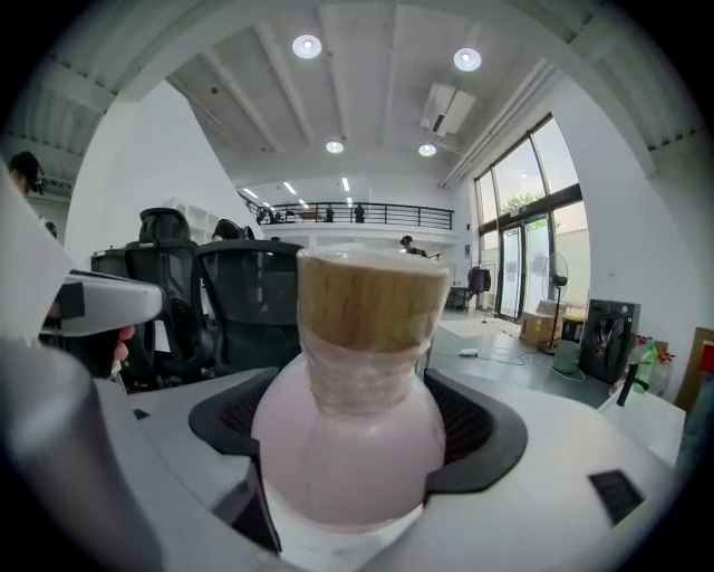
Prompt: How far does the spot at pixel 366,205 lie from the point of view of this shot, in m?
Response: It's roughly 5.274 m from the lens.

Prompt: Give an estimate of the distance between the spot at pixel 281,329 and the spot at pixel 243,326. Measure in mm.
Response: That's roughly 177 mm.

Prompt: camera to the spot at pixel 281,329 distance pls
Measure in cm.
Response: Its depth is about 65.5 cm.

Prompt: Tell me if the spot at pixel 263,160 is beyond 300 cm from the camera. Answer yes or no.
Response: Yes

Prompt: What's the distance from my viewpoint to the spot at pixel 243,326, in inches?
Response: That's 25.2 in.

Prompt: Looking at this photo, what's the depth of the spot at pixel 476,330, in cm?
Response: The camera is 269.1 cm from the spot at pixel 476,330.

